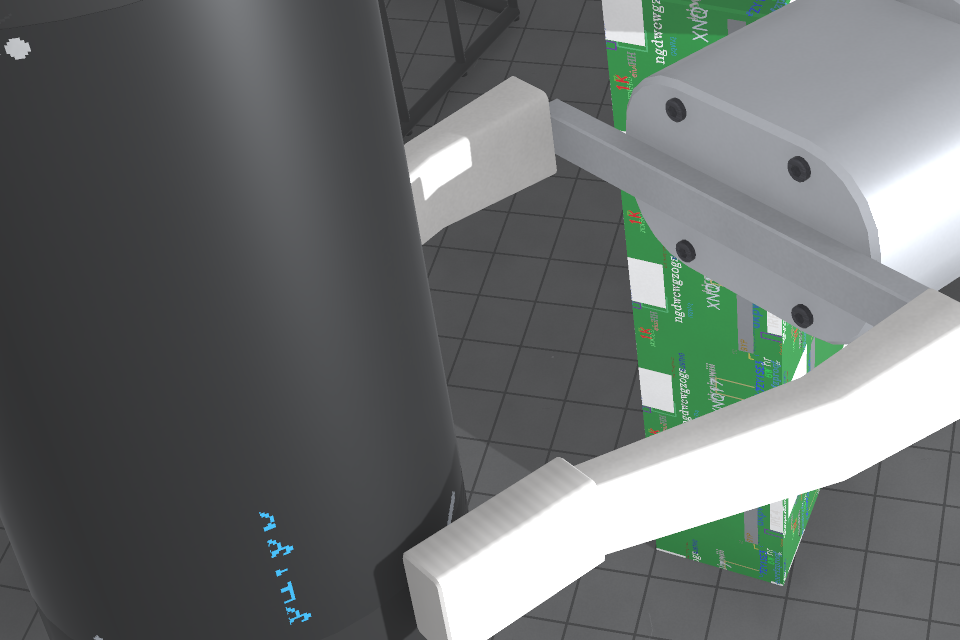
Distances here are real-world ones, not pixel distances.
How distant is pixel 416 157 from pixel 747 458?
113mm

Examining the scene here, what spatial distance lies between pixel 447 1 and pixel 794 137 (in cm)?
58.7

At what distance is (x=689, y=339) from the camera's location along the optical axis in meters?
0.605

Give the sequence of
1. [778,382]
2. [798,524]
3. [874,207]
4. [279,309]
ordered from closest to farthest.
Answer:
[279,309] < [874,207] < [778,382] < [798,524]

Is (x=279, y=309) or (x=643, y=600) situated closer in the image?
(x=279, y=309)

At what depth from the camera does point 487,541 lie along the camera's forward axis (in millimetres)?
270

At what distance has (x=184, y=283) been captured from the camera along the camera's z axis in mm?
227

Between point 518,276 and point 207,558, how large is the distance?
1.904ft

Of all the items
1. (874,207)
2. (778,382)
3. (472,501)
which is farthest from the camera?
(472,501)

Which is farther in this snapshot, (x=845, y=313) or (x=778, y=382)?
(x=778, y=382)

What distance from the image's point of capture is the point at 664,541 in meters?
0.709

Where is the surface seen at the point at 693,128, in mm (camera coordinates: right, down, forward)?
(43, -39, 350)

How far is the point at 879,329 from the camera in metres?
0.298

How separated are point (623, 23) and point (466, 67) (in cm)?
42.4

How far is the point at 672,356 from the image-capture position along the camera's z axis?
0.616 metres

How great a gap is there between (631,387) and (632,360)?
0.016 meters

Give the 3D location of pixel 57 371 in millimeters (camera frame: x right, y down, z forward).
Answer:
(-57, 7, 235)

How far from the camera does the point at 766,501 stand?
0.293 meters

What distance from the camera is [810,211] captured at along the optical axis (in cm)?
33.2

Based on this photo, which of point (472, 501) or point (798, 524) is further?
point (472, 501)

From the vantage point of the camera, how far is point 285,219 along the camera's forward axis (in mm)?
230

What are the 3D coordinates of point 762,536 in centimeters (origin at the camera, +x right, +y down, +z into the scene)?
(11.0, 8.4, 67.6)

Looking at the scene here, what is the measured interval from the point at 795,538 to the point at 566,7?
378mm
